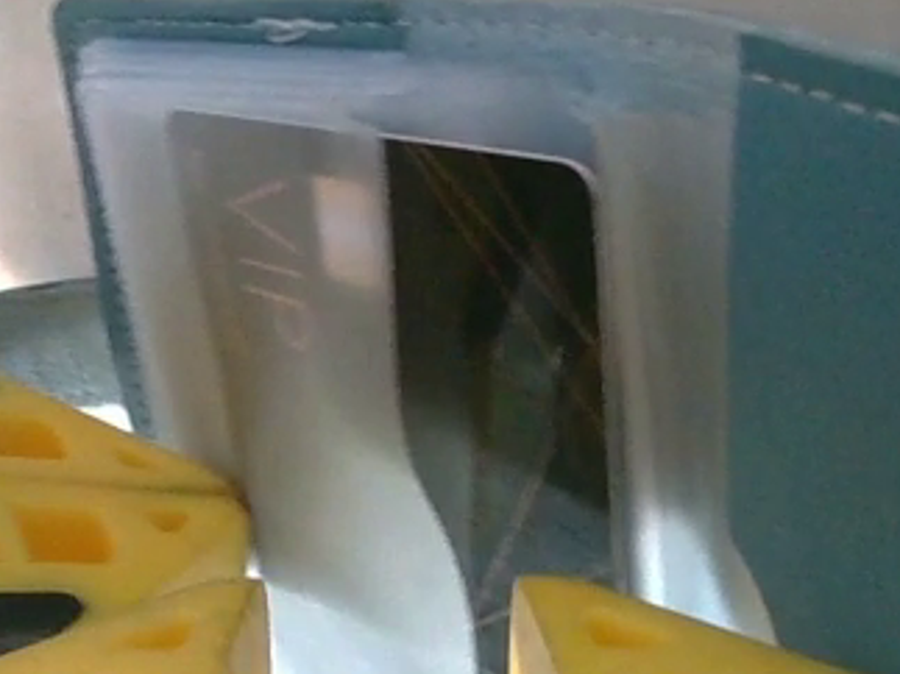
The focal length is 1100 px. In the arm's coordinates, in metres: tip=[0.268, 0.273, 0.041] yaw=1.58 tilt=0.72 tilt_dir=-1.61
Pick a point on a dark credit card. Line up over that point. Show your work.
Dark credit card: at (483, 288)
Where the gripper would land: (502, 534)
Offset right in the picture ≈ -0.005 m
Offset up in the picture ≈ 0.025 m
Picture right, in the arm's axes = (cos(yaw), sin(yaw)) = (cos(1.58), sin(1.58)) = (-0.009, 1.000)
Picture up, in the arm's axes = (-sin(yaw), cos(yaw)) = (-1.000, -0.009)
Move = offset right · picture right + offset up · picture up = -0.005 · (-0.009, 1.000) + 0.025 · (-1.000, -0.009) = (-0.025, -0.005) m
Goal = tip + move = (0.268, 0.273) + (-0.025, -0.005) = (0.243, 0.268) m
Distance to move = √((-0.025)² + (-0.005)²) = 0.025 m
Lined up before moving (within 0.02 m)? 0.025 ≥ 0.02, so no
